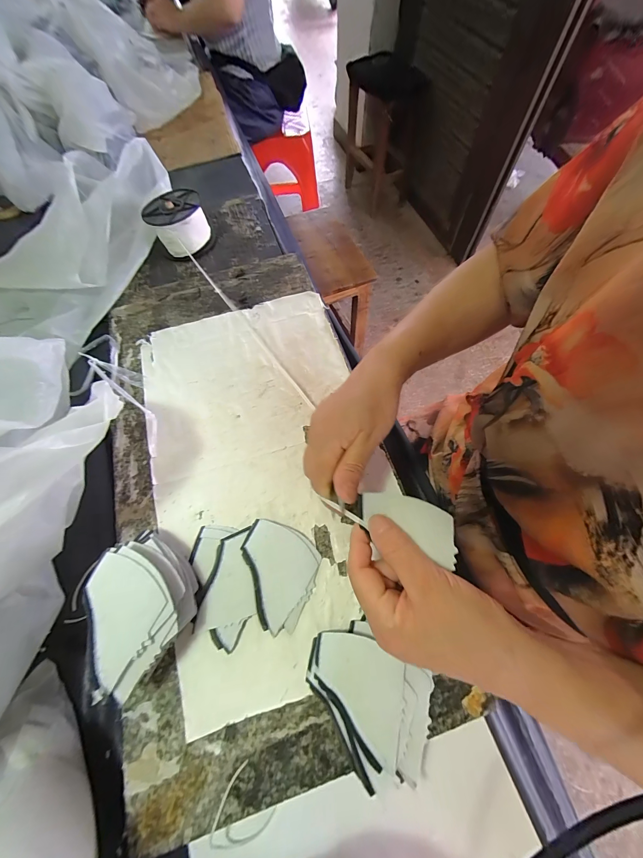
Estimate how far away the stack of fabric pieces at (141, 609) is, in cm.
26.5
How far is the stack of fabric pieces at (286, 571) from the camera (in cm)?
29.1
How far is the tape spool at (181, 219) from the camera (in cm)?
49.2
